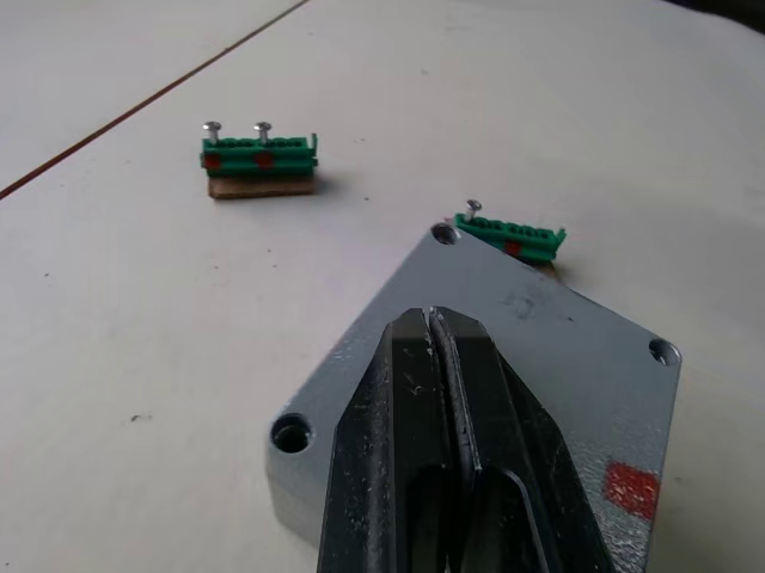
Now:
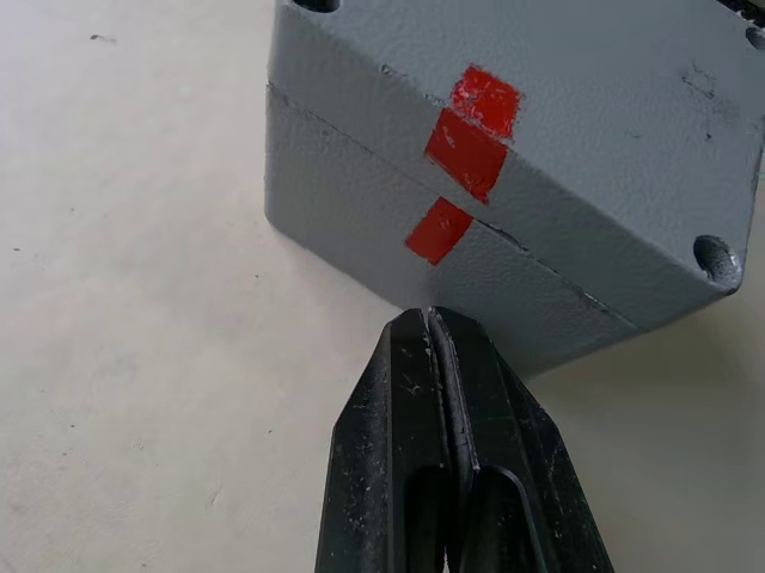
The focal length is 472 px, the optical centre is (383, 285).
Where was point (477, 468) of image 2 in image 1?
on the gripper
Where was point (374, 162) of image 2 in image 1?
out of view
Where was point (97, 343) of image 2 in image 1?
out of view
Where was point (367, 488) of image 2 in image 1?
on the gripper
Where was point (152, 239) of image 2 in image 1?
out of view
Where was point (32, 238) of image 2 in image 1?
out of view
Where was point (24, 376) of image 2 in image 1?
out of view
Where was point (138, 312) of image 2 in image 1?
out of view
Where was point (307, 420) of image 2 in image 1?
out of view
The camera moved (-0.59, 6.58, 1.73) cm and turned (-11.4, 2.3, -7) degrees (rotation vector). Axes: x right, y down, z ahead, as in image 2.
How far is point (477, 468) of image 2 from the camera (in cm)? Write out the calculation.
Same point in image 1: it moves with the camera, so can't triangulate
Depth ≈ 5.7 cm
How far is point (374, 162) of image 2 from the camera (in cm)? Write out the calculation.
Same point in image 1: out of view, so can't triangulate
Depth ≈ 7.2 cm
